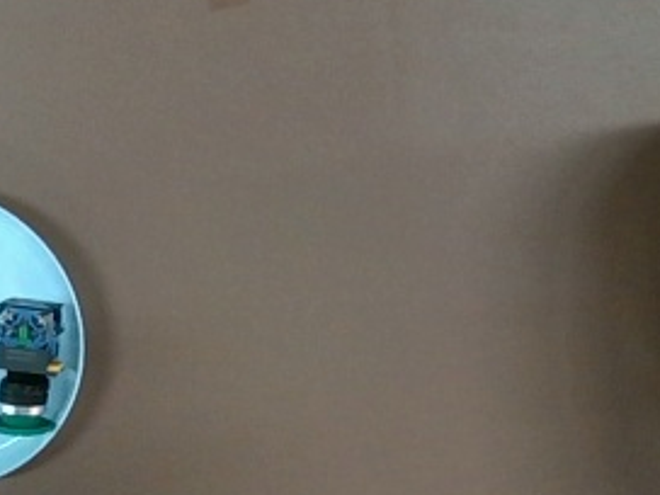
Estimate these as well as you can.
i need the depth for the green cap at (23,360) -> 0.536 m
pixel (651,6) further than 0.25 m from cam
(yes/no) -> yes
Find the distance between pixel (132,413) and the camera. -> 0.570 m
